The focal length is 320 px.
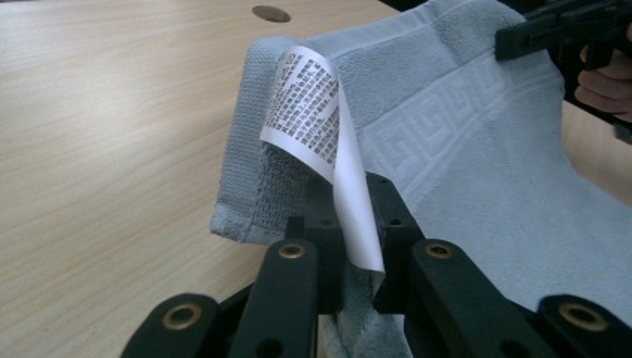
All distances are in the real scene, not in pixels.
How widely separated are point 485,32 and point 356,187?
0.695 feet

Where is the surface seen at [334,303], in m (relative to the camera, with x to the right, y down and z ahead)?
(0.005, 0.032, 0.083)

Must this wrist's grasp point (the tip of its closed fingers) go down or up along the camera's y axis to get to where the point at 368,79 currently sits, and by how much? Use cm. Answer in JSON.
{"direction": "up", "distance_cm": 6.6}

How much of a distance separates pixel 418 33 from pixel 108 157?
22.1 centimetres

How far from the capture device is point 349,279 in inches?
3.51

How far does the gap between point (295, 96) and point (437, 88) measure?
0.159 m

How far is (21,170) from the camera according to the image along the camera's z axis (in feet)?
0.588

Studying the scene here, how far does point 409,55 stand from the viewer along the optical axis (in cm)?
21.8

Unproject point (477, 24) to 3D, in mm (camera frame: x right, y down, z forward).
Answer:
(117, -112, 233)

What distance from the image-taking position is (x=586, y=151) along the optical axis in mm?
370

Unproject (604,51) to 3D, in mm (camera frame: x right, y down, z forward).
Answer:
(220, -98, 246)

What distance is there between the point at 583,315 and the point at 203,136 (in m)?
0.225

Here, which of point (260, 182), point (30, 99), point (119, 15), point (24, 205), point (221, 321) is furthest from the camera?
point (119, 15)

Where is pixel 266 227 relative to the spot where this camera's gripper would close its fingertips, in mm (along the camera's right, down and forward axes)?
(-30, 12, 17)

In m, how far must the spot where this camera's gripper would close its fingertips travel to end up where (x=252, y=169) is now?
0.038

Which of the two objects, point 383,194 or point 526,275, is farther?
point 526,275

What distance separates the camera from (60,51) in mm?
256

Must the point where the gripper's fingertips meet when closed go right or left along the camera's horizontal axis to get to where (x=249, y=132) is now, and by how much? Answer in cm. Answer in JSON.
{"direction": "left", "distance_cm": 3.7}

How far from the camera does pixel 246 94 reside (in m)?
0.140

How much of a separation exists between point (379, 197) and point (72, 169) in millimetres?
185

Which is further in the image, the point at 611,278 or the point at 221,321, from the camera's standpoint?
the point at 611,278

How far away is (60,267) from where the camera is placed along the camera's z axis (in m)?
0.151

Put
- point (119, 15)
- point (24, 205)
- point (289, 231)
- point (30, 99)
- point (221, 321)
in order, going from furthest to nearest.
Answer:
1. point (119, 15)
2. point (30, 99)
3. point (24, 205)
4. point (289, 231)
5. point (221, 321)

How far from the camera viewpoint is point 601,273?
241 mm

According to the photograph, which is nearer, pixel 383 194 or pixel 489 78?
pixel 383 194

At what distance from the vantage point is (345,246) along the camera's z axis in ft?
0.300

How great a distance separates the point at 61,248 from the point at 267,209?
111mm
